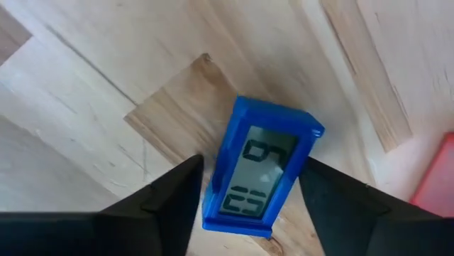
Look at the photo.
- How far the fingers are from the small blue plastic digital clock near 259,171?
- 2.3 centimeters
